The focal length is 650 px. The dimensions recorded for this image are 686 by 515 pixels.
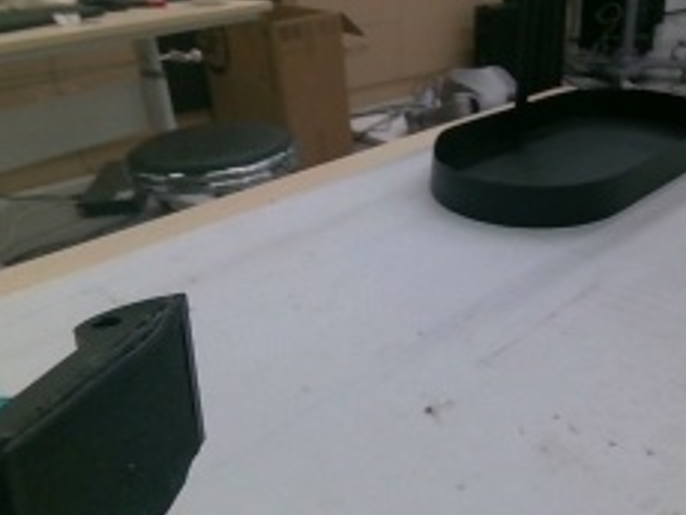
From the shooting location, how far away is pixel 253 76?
2289 mm

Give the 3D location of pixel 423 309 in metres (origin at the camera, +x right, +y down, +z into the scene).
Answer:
(0.044, 0.028, 0.346)

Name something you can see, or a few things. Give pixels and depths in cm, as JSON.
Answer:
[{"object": "black oval tray", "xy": [483, 190], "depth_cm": 42.6}]

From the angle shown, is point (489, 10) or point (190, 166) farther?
point (489, 10)

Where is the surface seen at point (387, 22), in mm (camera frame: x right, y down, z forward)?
(217, -1075, 3014)

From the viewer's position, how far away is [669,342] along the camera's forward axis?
0.296 meters

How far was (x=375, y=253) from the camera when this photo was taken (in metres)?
0.416

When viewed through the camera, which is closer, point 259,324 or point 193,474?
point 193,474

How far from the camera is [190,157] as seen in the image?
117.7cm

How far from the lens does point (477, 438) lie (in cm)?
25.1

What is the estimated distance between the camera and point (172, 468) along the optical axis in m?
0.084

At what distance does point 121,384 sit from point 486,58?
11.389 feet

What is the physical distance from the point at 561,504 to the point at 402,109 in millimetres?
2931

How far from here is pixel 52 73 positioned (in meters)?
1.890

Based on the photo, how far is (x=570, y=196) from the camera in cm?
40.6

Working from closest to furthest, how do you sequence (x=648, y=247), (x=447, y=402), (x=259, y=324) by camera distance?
(x=447, y=402), (x=259, y=324), (x=648, y=247)

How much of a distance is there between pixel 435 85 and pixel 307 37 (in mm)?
888

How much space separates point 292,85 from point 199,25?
648mm
